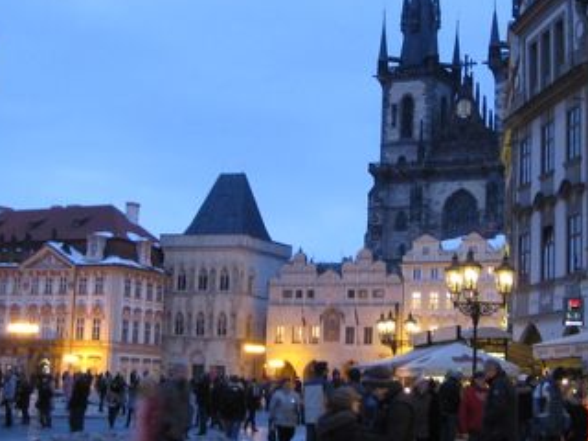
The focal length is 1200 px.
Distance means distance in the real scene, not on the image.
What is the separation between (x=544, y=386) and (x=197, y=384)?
20131 millimetres

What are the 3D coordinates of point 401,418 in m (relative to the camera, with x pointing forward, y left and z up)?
(9.55, -0.85, -1.56)

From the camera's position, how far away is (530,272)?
120 feet

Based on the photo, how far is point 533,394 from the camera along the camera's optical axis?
2148 cm

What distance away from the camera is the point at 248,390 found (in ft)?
122

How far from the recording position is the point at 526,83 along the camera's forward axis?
38138 mm

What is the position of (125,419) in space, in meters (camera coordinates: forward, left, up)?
(45.78, 6.18, -7.37)

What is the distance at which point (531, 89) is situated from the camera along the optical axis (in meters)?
37.5

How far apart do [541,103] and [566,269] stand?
18.1 ft

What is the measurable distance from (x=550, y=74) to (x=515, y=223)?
17.0ft

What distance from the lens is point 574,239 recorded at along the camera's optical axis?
32703mm

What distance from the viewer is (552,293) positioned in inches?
1355

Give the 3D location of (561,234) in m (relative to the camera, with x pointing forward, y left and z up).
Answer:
(33.53, -7.56, -0.40)

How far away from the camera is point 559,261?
110 feet

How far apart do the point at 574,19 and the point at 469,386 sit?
1849 centimetres

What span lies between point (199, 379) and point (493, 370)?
2510cm

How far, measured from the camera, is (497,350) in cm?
2832
